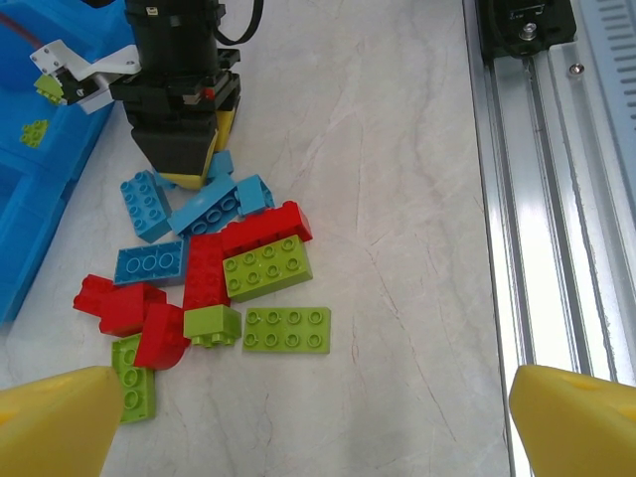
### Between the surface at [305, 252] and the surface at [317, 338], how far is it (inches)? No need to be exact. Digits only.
3

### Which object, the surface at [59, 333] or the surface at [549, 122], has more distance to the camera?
surface at [59, 333]

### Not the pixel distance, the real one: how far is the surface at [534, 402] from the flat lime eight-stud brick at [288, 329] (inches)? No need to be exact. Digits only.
8

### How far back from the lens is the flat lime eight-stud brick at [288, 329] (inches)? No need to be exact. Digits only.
11

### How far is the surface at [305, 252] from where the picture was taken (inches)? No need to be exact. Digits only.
12

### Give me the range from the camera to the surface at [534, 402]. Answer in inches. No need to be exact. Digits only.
3

